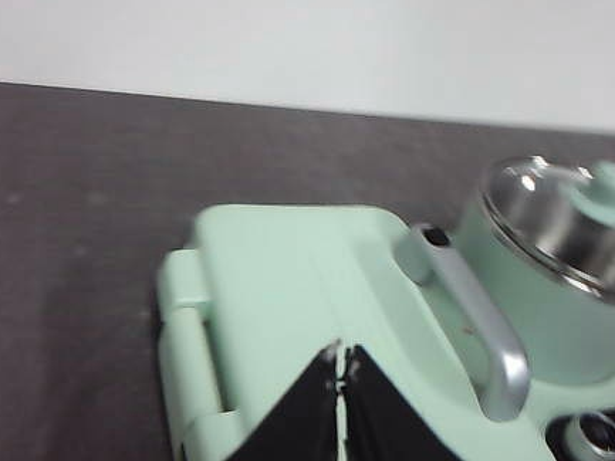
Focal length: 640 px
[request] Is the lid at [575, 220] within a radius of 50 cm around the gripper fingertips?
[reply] Yes
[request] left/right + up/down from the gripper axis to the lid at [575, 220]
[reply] 16.8 cm right, then 9.8 cm down
